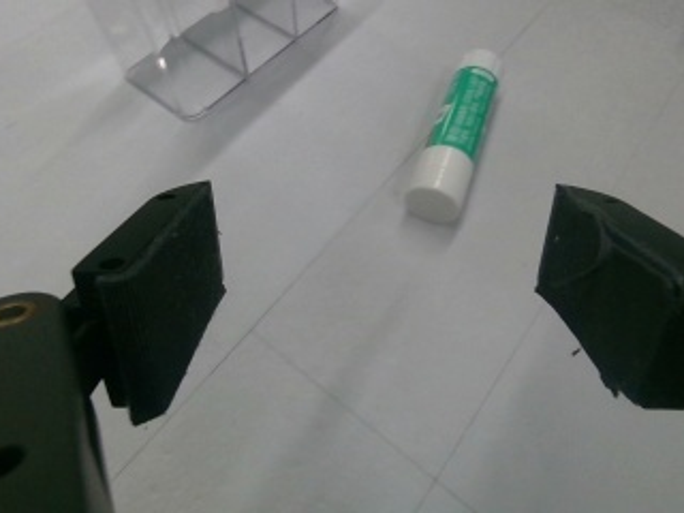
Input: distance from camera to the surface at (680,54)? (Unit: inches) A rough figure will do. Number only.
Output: 11
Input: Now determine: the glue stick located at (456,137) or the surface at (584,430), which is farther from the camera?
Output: glue stick located at (456,137)
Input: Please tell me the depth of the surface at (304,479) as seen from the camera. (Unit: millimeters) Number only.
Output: 168
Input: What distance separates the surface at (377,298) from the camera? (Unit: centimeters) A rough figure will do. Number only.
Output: 20
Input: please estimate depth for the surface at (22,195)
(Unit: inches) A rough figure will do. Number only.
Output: 9
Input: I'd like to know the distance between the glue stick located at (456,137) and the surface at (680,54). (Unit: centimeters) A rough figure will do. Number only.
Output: 18
